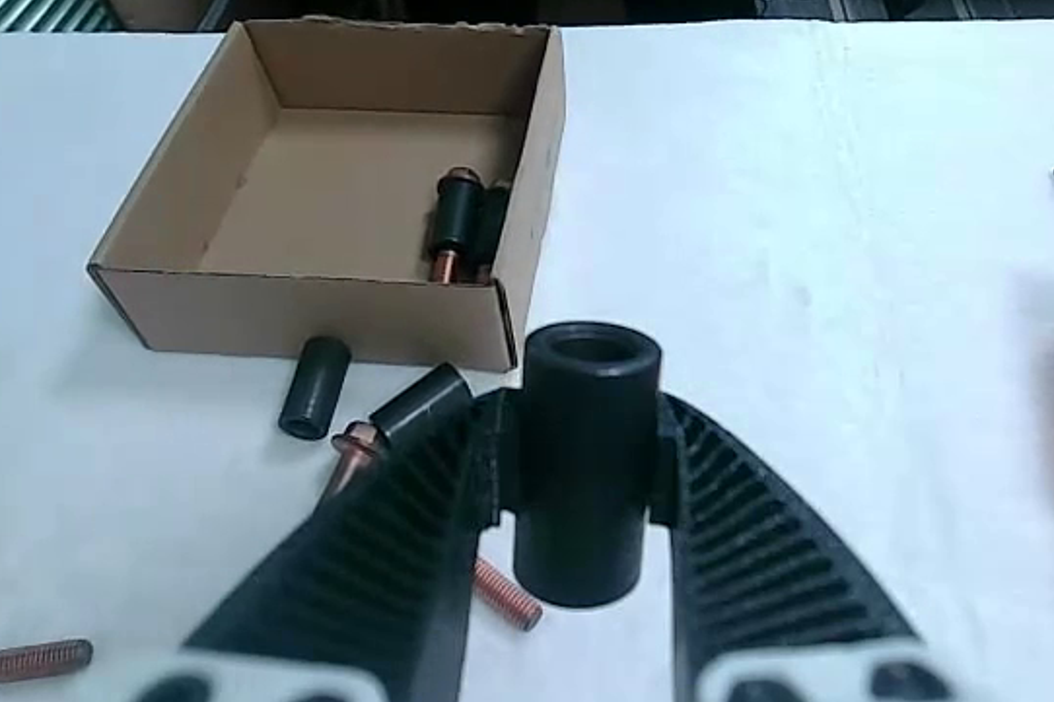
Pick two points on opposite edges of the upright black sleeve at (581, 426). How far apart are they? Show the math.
Real size ≈ 4.6 cm
Opposite edges: (576, 321), (592, 606)
Size in the image = √((592 − 576)² + (606 − 321)²) = 285 px
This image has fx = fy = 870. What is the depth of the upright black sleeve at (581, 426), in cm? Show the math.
Distance = focal length × real size ÷ size in the image = 870 × 4.6 ÷ 285 = 14.0 cm
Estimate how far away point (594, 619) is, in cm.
27.3
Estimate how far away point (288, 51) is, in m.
0.410
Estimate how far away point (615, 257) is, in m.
0.367
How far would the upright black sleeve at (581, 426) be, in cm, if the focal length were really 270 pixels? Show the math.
Distance = focal length × real size ÷ size in the image = 270 × 4.6 ÷ 285 = 4.4 cm
